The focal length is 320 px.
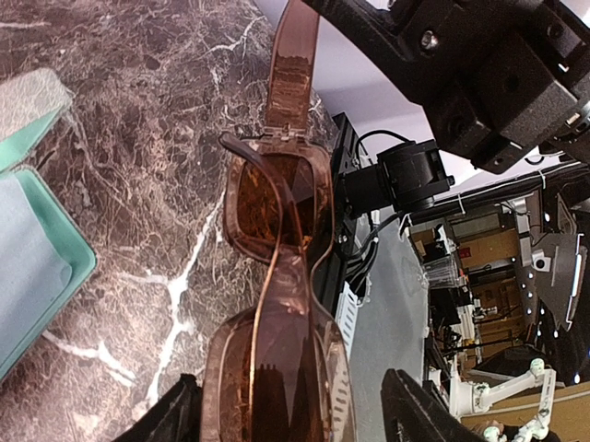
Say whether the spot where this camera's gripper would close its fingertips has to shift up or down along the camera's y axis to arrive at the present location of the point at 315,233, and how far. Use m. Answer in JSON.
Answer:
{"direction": "up", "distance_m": 0.050}

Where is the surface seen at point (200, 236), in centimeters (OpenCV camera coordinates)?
(-6.3, 1.0, 22.5)

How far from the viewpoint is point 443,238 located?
3556mm

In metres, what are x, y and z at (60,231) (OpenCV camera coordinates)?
(-0.113, 0.005, 0.130)

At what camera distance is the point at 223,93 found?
0.289m

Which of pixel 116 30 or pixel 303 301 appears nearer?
pixel 303 301

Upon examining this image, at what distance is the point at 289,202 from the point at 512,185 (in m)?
0.661

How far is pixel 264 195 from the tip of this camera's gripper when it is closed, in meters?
0.075

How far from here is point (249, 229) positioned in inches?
4.77

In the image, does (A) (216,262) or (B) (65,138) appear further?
(A) (216,262)

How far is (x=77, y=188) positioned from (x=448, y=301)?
373.8cm

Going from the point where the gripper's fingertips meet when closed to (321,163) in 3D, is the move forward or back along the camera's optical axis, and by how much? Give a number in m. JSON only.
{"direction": "forward", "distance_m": 0.049}

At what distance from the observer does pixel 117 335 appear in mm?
152

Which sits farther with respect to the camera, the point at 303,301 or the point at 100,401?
the point at 100,401

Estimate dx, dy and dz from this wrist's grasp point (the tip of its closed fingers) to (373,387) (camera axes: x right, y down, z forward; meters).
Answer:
(0.119, 0.176, 0.298)

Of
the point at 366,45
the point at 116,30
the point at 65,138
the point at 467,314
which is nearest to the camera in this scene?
the point at 366,45

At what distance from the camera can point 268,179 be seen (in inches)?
4.99

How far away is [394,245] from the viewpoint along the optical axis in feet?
2.039

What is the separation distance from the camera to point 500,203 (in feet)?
1.941

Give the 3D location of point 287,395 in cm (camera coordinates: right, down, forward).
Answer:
(0.0, 4.5, 7.3)

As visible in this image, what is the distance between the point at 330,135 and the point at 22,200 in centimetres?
44.9

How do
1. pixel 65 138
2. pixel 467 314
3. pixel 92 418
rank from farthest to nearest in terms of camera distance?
pixel 467 314
pixel 65 138
pixel 92 418

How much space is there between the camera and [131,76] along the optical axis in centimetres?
20.0

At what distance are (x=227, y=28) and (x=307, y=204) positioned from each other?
307 millimetres

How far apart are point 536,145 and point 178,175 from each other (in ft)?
0.705

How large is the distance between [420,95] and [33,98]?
12.9 cm

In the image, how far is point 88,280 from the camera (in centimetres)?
14.7
